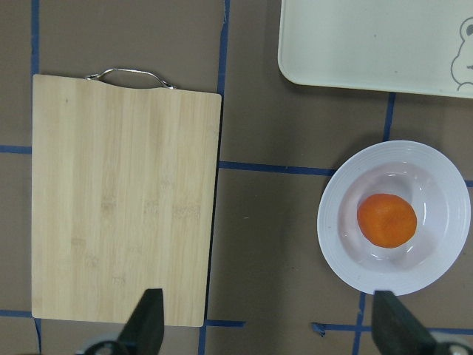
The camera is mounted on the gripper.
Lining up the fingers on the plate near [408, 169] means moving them twenty-three centimetres right and four centimetres up.
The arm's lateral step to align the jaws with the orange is eighteen centimetres right.
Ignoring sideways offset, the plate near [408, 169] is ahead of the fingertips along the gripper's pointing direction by thirty-three centimetres.
